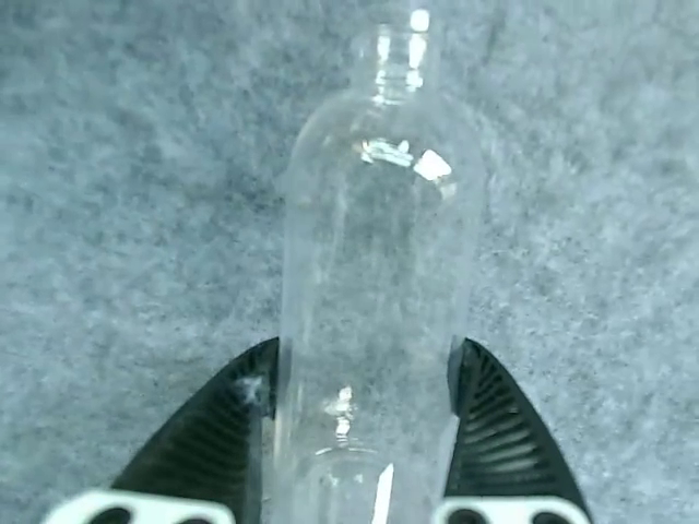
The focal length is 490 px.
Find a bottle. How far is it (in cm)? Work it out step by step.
Pixel: (384, 190)
Endpoints: (284, 263), (471, 271)
Apparent size = sqrt((471 - 284)^2 + (271 - 263)^2) = 187 px
True size: about 5.0 cm
Depth = focal length * true size / apparent size = 490 * 5.0 / 187 = 13.1 cm
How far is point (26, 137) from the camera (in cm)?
11.0
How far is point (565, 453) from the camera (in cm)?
15.6
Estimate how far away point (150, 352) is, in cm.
12.8
